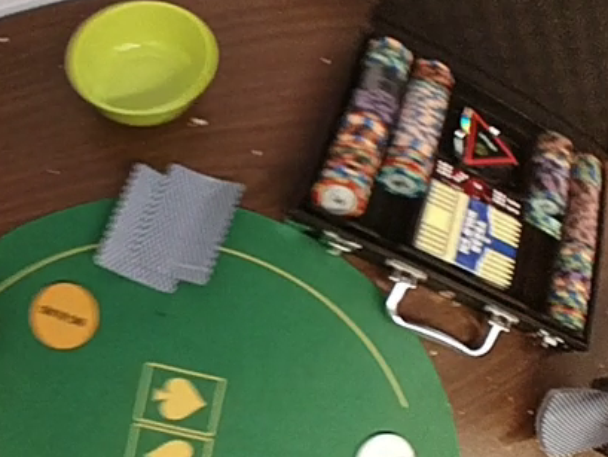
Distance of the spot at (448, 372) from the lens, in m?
around 0.391 m

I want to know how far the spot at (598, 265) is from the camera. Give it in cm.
around 42.5 cm

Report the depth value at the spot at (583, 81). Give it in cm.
around 42.1 cm

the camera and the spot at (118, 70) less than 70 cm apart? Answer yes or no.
yes

